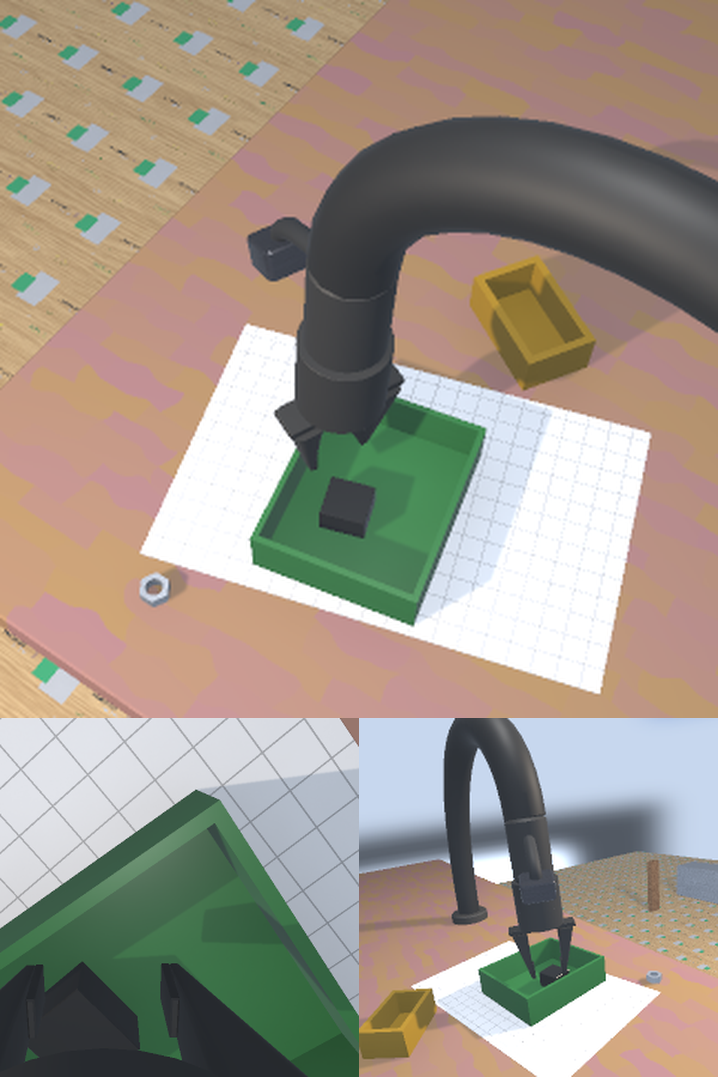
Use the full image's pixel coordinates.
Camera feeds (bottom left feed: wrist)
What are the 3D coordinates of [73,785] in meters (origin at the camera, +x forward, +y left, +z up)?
(0.165, 0.038, 0.041)

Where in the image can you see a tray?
(151, 931)

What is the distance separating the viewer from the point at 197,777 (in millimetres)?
170

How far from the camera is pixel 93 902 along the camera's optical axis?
0.136 m

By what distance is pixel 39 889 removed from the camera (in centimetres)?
17.4

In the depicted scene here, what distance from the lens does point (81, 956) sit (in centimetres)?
18.1

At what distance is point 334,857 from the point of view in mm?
186

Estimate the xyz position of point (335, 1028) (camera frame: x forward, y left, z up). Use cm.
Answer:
(20.5, -6.3, -5.4)

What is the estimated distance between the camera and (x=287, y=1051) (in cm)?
20.5

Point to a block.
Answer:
(84,1017)

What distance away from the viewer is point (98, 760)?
16.3cm

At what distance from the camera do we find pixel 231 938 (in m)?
0.187
